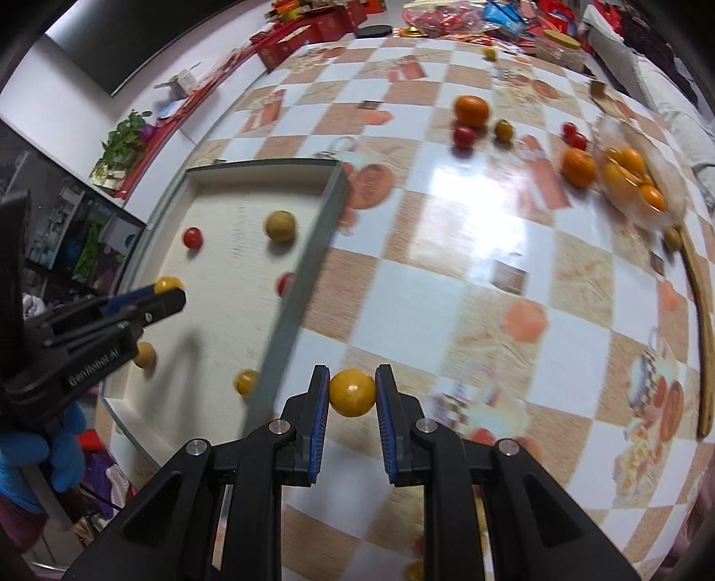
(1) how far away is pixel (474, 103) from pixel (548, 454)
Give it in centimetres. Return JSON.
Solution: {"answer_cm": 29.4}
(2) If I'm looking through this camera, how far away is pixel (548, 454)? Give it in centimetres. Return JSON.
Solution: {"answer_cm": 12.7}
(3) Find the depth of pixel (376, 456). Give it in centimetres. Return JSON.
Solution: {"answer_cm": 16.0}
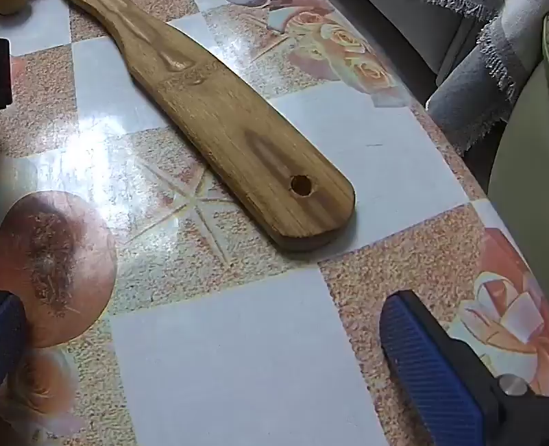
(4) how far away is pixel (312, 297) from pixel (469, 308)
Give it in centimetres. Return JSON.
Solution: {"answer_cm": 5.1}
(5) If I'm looking through this camera, how far away is pixel (83, 64)? Give it in centimetres. Return JSON.
Solution: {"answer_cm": 15.9}
(6) Find the depth of pixel (119, 189). Give it in centimetres. Return JSON.
Solution: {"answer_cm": 13.1}
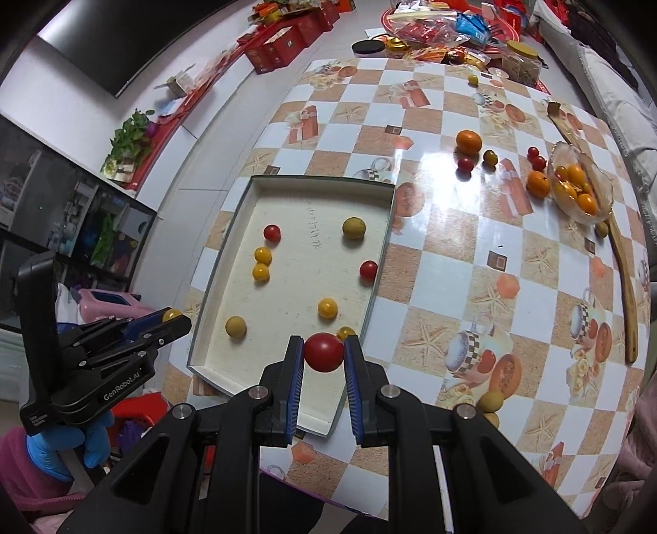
(7) how far away is pixel (487, 376) from pixel (192, 137)
Give it in centimetres. Return JSON.
Solution: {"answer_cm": 181.6}
(8) If I'm looking through this camera, how far away is pixel (284, 107)? Give it in centimetres. Return JSON.
Solution: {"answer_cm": 41.1}
(9) Find the depth of pixel (487, 376). Give it in centimetres. Return JSON.
Solution: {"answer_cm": 21.8}
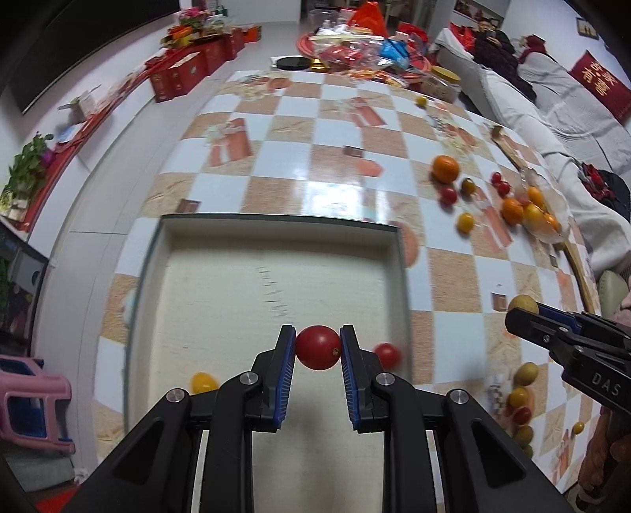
(10) how far away is pixel (374, 286) from pixel (364, 338)
Give it in centimetres. Return JSON.
Solution: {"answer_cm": 4.6}
(11) If I'm looking through this camera, how far away is pixel (364, 338)? Give it in centimetres. Return JSON.
Solution: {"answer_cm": 18.7}
(12) Find the depth of pixel (374, 286). Give it in centimetres. Return JSON.
Solution: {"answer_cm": 20.6}
